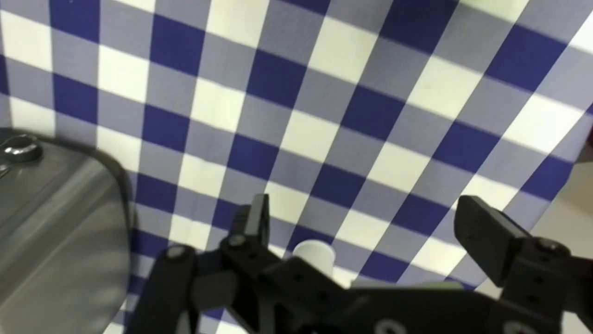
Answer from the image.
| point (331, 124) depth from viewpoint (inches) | 11.8 |
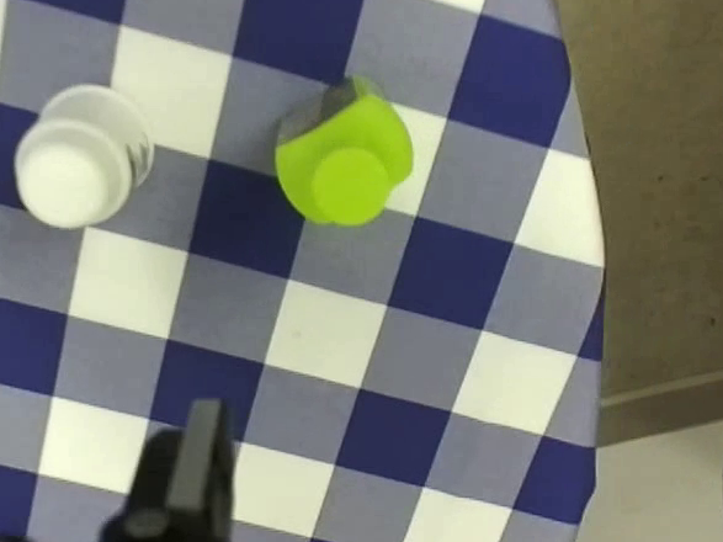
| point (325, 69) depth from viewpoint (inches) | 13.9 |
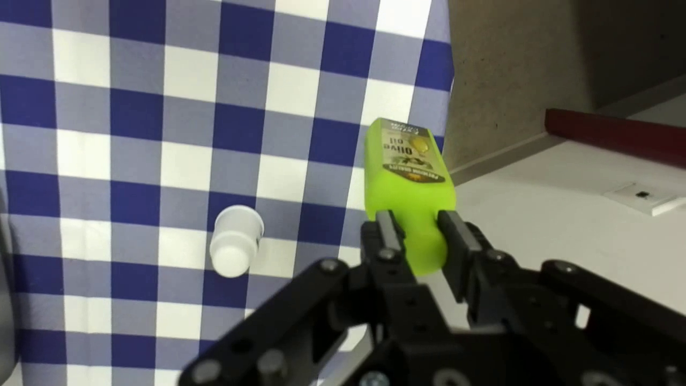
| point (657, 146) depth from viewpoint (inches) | 33.1 |
